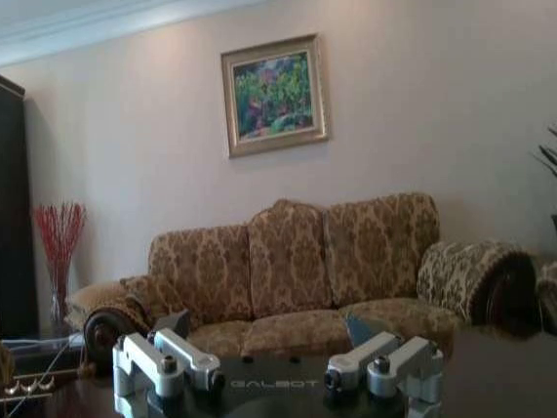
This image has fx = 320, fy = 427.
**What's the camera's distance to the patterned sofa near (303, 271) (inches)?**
approximately 84.5 in

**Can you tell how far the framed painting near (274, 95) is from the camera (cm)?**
approximately 256.2 cm

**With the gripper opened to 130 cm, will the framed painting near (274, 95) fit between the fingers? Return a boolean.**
true

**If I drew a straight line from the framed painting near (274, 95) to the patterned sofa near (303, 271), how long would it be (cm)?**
approximately 110.3 cm

